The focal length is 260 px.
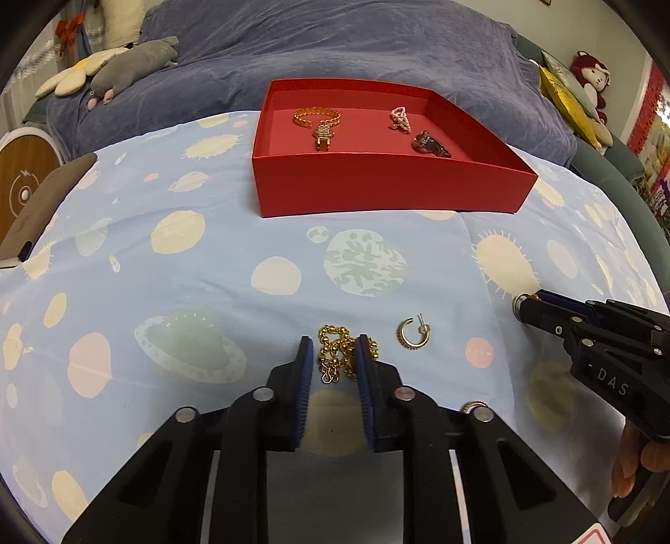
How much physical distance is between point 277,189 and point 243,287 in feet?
0.215

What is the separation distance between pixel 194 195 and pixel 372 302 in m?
0.166

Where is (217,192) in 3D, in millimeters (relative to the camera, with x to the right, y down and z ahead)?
(-98, -73, 188)

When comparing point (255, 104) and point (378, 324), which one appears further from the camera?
point (255, 104)

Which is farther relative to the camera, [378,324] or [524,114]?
[524,114]

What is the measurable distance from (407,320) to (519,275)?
0.112 m

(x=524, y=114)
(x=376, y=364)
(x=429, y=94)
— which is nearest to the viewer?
(x=376, y=364)

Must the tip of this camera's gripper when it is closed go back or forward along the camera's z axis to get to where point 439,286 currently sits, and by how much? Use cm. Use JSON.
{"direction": "forward", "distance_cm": 2.4}

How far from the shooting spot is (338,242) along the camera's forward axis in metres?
0.166

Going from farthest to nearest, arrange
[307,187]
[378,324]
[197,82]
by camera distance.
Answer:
[197,82], [307,187], [378,324]

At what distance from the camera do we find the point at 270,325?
0.431 ft

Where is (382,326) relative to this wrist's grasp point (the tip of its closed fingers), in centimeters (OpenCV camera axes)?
(2.5, -1.1, 0.6)

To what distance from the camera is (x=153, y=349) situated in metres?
0.114

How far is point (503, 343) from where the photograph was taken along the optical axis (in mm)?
135

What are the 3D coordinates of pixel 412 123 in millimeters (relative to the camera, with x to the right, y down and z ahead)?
(106, -221, 304)

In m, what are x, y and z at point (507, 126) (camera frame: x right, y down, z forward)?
(0.612, -0.555, 0.652)

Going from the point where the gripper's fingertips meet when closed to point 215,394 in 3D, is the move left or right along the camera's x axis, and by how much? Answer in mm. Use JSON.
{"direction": "left", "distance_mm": 58}

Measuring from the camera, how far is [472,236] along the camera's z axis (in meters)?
0.184

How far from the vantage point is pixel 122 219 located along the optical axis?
0.165 meters

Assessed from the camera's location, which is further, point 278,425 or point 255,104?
point 255,104

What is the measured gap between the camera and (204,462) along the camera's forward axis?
5.5cm

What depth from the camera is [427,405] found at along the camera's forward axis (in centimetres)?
7.0

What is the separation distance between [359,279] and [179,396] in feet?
0.392

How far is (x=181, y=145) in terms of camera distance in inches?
9.36

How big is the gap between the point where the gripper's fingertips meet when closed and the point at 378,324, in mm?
26
